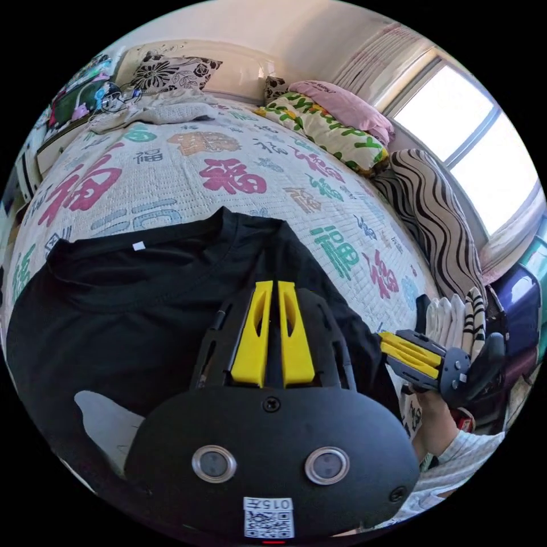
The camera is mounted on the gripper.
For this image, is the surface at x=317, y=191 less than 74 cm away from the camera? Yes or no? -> yes
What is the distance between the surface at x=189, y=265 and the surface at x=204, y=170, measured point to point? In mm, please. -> 205 mm
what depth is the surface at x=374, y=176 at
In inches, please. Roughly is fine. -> 34 in
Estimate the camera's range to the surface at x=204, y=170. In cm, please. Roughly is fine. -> 24 cm
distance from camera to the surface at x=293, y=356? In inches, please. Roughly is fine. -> 3 in
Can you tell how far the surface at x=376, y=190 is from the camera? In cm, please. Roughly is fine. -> 80 cm
